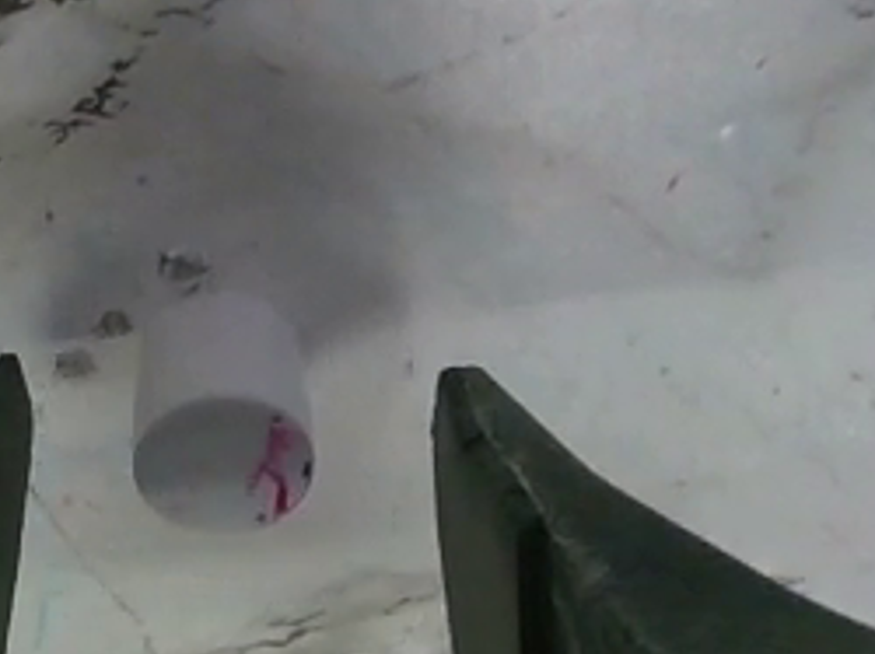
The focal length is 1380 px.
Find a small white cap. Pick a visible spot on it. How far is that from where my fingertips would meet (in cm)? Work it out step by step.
Where the fingertips would meet: at (229, 403), depth ≈ 14.9 cm
Small white cap: at (222, 414), depth ≈ 14.5 cm
Forward = object depth − fingertip depth = 14.5 − 14.9 = -0.4 cm
Right of the fingertips ≈ -0.1 cm
Down from the fingertips ≈ 0.1 cm
Distance = √(forward² + right² + down²) = √((-0.4)² + (-0.1)² + 0.1²) = 0.4 cm
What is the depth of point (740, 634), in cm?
7.7
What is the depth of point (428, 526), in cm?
18.1
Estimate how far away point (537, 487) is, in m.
0.106
